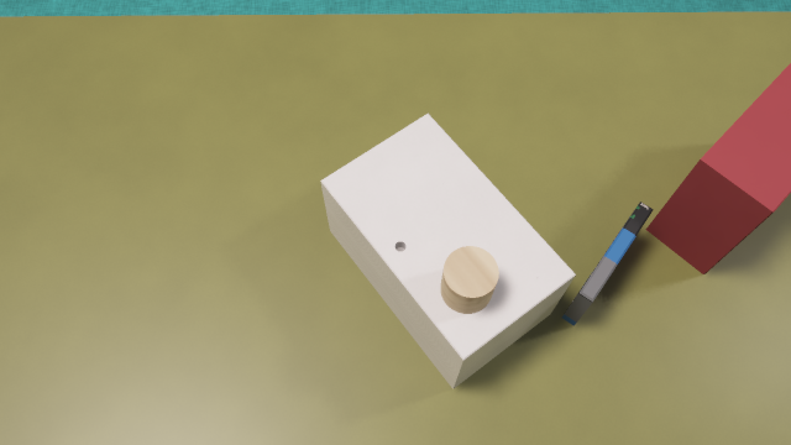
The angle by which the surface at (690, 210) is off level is 90°.
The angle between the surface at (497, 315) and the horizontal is 0°.
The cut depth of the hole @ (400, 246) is 6mm.
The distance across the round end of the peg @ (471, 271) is 20mm.
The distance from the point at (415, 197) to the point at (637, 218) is 97mm.
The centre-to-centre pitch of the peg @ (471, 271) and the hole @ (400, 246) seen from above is 31mm.
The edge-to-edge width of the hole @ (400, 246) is 4mm.
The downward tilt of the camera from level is 64°.
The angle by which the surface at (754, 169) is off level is 0°.
